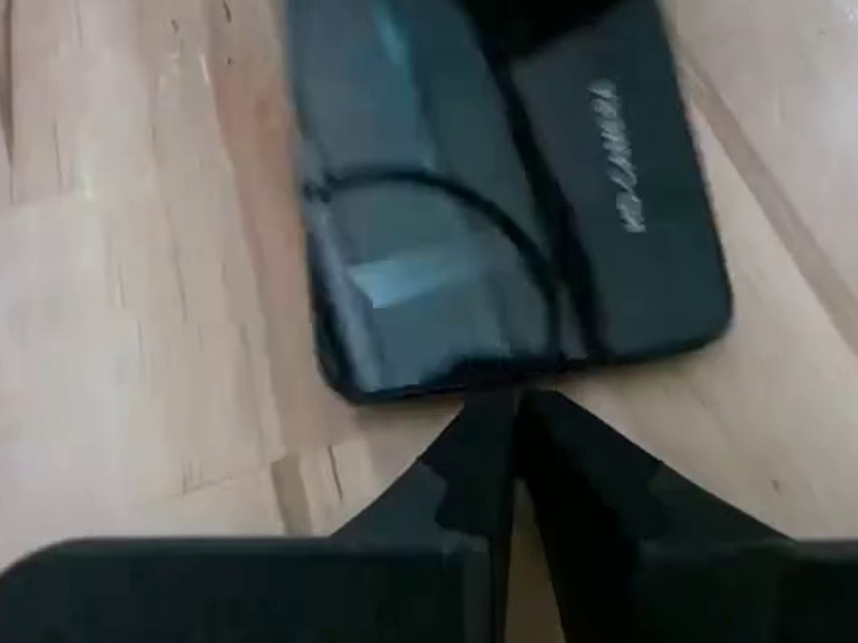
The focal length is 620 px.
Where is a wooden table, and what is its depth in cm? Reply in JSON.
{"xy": [86, 341], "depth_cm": 12.2}
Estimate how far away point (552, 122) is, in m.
0.12
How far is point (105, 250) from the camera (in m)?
0.13
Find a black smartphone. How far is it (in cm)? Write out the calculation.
Location: (493, 170)
Edge pixels: (300, 184), (692, 143)
Size in pixels = sqrt((692 - 300)**2 + (184 - 143)**2) = 394 px
Actual size ~ 7.9 cm
Distance from the camera = focal length * actual size / size in pixels = 620 * 7.9 / 394 = 12.4 cm
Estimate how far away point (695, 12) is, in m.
0.15
